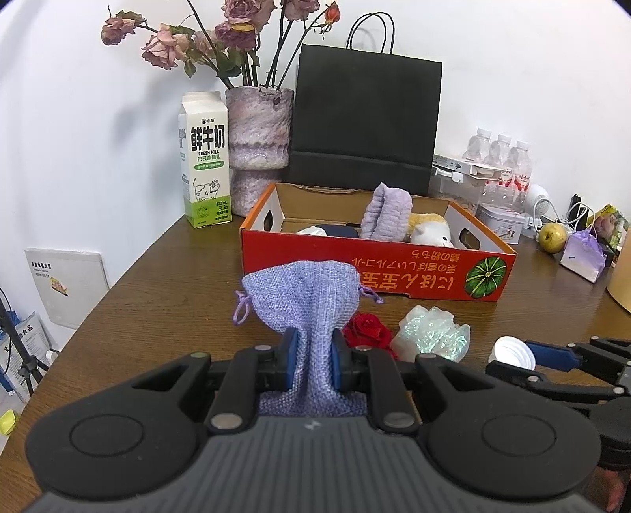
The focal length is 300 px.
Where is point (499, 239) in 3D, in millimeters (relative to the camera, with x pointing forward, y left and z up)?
(338, -249, 32)

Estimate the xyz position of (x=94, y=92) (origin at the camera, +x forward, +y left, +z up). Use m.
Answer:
(0.485, 0.547, 0.425)

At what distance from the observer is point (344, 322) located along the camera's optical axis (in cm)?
16.6

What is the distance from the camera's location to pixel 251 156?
0.467 meters

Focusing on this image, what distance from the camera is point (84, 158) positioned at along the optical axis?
1.845 feet

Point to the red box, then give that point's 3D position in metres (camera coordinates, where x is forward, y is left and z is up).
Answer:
(414, 272), at (0.312, -0.112, -0.011)

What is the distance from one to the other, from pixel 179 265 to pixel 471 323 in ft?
1.226

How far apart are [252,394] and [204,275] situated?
0.304 m

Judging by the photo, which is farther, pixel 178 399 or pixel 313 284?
pixel 313 284

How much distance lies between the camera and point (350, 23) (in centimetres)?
45.4

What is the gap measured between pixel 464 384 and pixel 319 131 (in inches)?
18.72

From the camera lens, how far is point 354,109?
1.487 feet

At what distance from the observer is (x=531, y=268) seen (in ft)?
1.437

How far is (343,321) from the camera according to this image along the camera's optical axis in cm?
16.6

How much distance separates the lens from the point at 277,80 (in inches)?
20.23

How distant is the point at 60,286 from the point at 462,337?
1.117 m

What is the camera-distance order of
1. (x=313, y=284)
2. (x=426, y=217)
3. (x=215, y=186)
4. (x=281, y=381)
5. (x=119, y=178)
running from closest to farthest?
1. (x=281, y=381)
2. (x=313, y=284)
3. (x=426, y=217)
4. (x=215, y=186)
5. (x=119, y=178)

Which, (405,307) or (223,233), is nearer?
(405,307)
